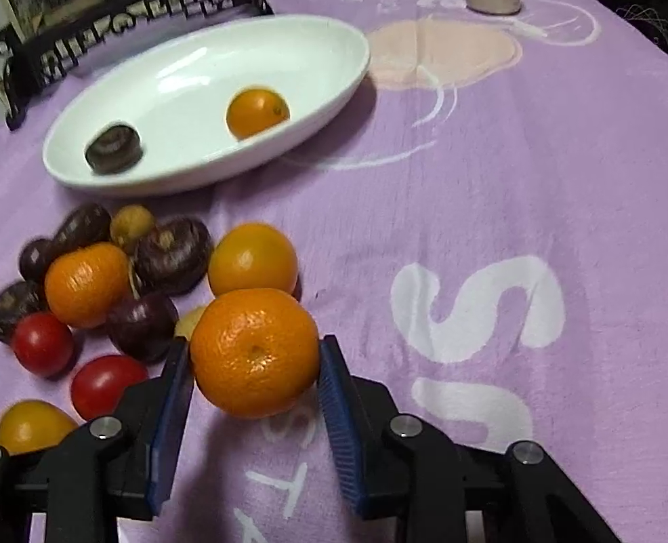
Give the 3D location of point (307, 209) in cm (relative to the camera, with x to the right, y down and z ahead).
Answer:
(-1.3, -3.1, 20.9)

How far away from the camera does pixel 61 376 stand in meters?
0.160

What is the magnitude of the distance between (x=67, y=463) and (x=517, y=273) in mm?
163

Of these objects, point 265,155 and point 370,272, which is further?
point 265,155

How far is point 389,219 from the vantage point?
19.5 cm

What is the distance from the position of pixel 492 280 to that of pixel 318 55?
0.241 metres

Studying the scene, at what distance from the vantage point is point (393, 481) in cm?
7.1

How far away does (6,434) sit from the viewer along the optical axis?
109mm

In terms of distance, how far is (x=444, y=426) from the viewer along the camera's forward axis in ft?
0.424

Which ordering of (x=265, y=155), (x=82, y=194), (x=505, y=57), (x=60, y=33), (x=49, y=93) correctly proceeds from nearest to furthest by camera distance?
(x=265, y=155)
(x=82, y=194)
(x=505, y=57)
(x=60, y=33)
(x=49, y=93)

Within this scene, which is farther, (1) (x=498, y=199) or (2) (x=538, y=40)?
(2) (x=538, y=40)

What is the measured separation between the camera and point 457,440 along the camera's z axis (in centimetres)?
12.5

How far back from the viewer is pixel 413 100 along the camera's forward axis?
26.1 centimetres

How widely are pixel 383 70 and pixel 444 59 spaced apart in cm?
5.2

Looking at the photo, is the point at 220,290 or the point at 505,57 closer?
the point at 220,290

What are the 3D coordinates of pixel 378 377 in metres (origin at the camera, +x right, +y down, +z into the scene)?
(0.017, 0.037, 0.145)

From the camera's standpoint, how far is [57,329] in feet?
0.508

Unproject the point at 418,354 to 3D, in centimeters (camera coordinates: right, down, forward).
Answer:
(3.1, 3.0, 14.8)

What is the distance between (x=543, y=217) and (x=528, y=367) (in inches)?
2.99

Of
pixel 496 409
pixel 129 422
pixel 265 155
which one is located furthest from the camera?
pixel 265 155

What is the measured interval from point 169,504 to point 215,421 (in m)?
0.036

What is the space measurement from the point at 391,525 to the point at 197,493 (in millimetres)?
66

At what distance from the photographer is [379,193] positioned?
0.208 m
